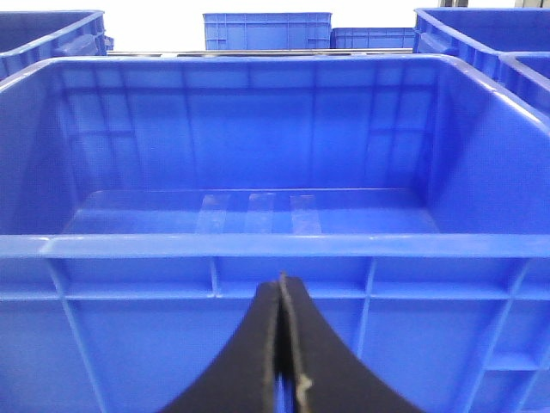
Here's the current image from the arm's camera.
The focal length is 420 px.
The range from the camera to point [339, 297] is 0.186 metres.
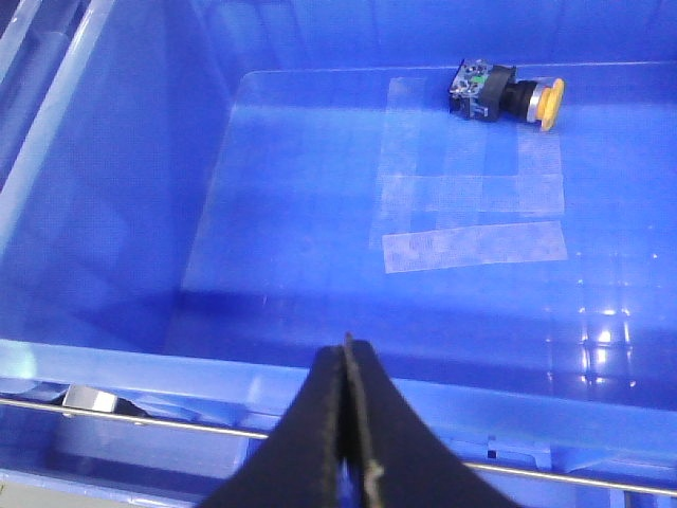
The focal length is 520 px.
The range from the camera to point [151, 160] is 0.351 metres.
